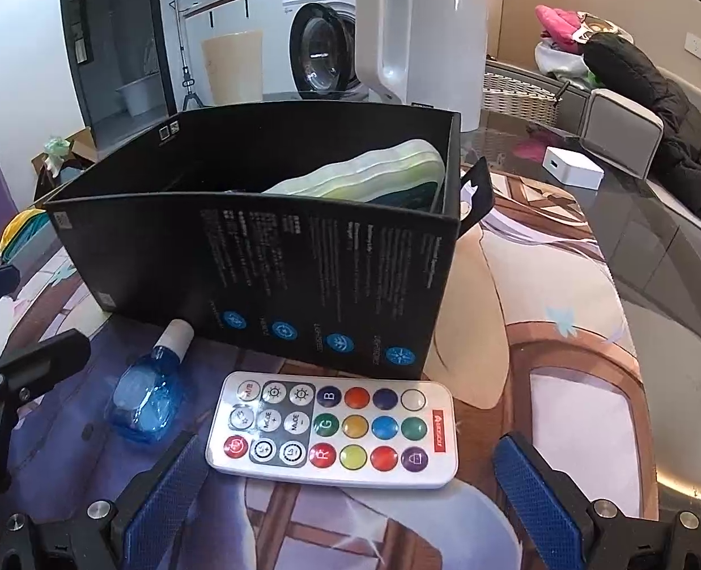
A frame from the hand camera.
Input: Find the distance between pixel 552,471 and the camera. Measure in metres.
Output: 0.073 metres.
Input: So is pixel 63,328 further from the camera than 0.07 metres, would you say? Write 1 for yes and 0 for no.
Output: 1
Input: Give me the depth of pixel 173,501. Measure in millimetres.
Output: 73 millimetres.
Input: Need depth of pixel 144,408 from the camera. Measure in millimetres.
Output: 104 millimetres.
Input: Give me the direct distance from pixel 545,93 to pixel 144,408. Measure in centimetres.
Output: 125.5 centimetres.
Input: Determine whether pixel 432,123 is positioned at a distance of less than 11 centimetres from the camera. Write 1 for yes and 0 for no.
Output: 0
